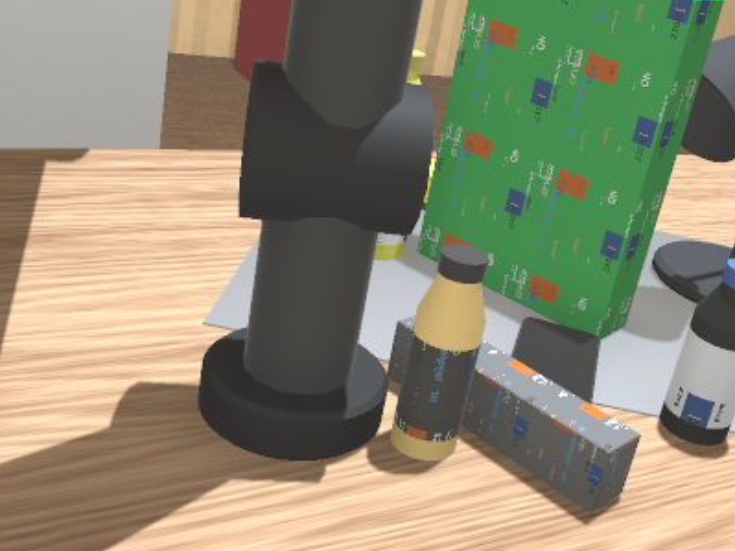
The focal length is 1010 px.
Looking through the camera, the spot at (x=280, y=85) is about 57 cm away.
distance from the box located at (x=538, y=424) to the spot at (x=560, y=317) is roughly 24 cm
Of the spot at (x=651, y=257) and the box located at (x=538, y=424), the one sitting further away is the spot at (x=651, y=257).
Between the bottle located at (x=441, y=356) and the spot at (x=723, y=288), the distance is 22 cm.
